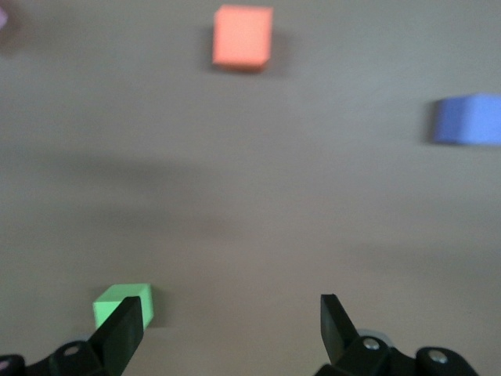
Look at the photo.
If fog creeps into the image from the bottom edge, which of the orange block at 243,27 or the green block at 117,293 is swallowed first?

the green block

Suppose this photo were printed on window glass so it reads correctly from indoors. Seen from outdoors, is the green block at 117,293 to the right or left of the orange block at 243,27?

right

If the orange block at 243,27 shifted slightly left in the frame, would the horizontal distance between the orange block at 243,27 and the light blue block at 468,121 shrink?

no

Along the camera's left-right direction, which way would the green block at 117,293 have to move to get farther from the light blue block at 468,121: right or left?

left

